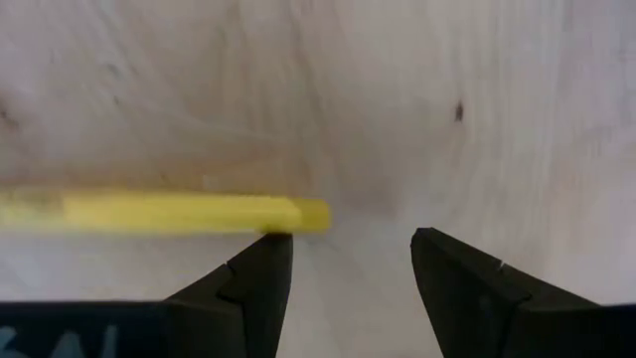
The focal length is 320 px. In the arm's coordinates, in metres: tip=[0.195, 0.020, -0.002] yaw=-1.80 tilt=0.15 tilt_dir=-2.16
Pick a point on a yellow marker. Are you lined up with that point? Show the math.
Yellow marker: pixel (102, 210)
Going straight down, the gripper lands at: (344, 220)
Gap right in the picture ~ -0.074 m
Gap up in the picture ~ 0.015 m
Picture right, in the arm's axes = (cos(yaw), sin(yaw)) = (cos(-1.80), sin(-1.80)) = (-0.227, -0.974)
Picture up, in the arm's axes = (-sin(yaw), cos(yaw)) = (0.974, -0.227)
Move = gap right * picture right + gap up * picture up = -0.074 * (-0.227, -0.974) + 0.015 * (0.974, -0.227) = (0.031, 0.069) m
New position = tip + move = (0.195, 0.020) + (0.031, 0.069) = (0.226, 0.089) m
Distance to move = sqrt(0.031**2 + 0.069**2) = 0.076 m
Lined up (within 0.02 m)? 0.076 >= 0.02, so no
